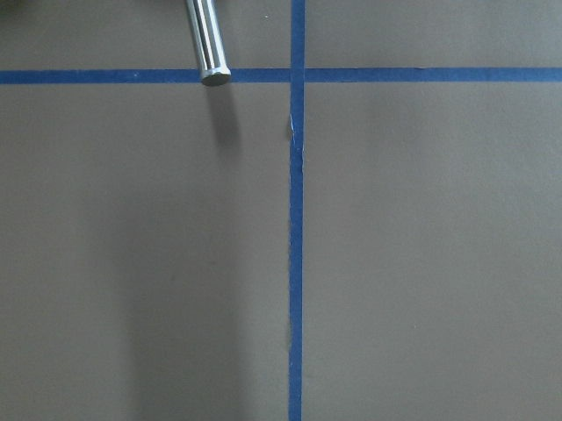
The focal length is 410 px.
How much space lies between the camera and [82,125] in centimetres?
30.1

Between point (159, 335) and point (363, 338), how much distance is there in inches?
6.14

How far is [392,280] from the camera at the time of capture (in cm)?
30.5

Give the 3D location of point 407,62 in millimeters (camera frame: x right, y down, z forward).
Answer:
(91, -107, 295)

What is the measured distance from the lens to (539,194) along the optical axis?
300mm

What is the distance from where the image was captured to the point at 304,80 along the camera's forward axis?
0.297 metres

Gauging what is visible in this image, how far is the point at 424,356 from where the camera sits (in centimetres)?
30.9

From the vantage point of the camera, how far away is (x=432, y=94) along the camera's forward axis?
29.6 centimetres

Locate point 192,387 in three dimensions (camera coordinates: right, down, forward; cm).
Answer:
(-6.9, 13.7, 31.2)

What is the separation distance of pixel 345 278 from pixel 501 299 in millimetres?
119

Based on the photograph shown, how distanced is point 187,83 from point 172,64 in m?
0.018

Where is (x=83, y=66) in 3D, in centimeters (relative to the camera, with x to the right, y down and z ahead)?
(-14.6, -10.5, 29.8)

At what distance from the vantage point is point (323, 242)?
0.304 meters

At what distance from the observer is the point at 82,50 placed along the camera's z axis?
298 mm

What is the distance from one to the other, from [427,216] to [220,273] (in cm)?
16.0

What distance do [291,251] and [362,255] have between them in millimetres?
53

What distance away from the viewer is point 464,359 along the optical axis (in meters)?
0.308

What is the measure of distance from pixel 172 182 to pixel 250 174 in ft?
0.193
